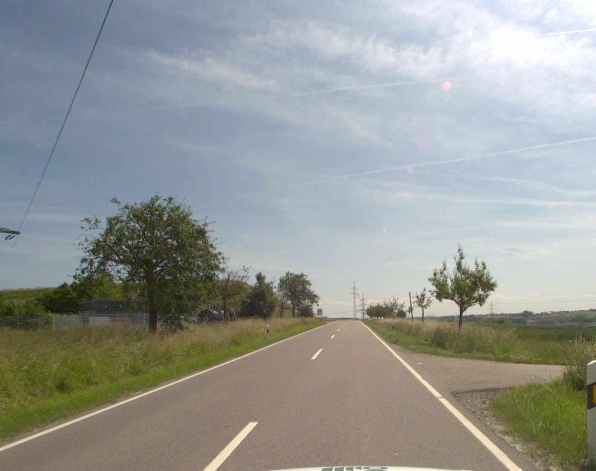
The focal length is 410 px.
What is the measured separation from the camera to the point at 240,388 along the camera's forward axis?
8642 mm

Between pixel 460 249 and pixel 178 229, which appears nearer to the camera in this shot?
pixel 178 229

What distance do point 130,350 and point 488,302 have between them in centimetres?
1658

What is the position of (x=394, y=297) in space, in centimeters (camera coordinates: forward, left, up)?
(6033, -1471, -916)

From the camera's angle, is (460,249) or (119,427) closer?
(119,427)

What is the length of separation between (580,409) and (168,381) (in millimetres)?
9408

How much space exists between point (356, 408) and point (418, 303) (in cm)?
2507

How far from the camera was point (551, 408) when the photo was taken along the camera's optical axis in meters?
5.51

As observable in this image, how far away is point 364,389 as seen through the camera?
7792mm

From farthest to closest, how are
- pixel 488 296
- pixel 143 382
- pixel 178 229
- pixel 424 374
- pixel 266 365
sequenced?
pixel 488 296 > pixel 178 229 > pixel 266 365 > pixel 143 382 > pixel 424 374

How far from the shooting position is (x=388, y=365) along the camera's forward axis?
458 inches

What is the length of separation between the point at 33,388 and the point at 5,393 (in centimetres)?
63

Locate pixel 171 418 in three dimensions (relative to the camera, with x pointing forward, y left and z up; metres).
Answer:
(6.25, 1.95, -2.79)

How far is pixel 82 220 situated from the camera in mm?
19920

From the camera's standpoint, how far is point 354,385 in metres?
8.24

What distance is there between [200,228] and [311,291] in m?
46.4

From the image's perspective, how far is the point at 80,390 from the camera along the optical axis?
989 cm

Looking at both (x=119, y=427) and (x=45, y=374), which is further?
(x=45, y=374)

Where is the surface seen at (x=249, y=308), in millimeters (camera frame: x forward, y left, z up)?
(39026, 4474, -6866)

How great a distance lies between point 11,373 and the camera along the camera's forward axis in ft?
29.2

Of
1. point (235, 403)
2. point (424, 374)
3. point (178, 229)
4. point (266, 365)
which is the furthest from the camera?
point (178, 229)

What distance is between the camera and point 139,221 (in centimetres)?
1796

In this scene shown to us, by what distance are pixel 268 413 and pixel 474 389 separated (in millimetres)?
4256
